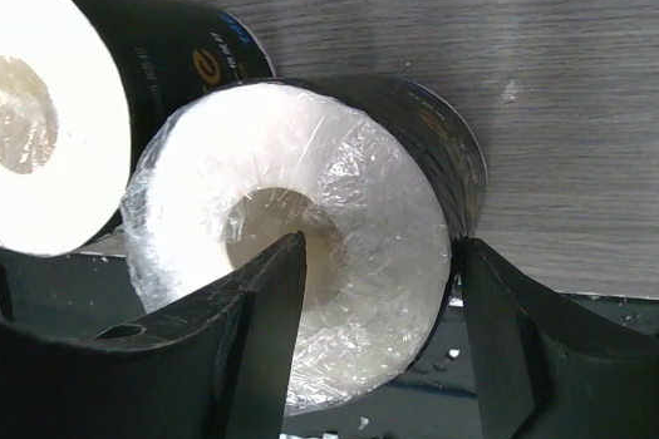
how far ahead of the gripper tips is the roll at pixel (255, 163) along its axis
Around 0.5 inches forward.
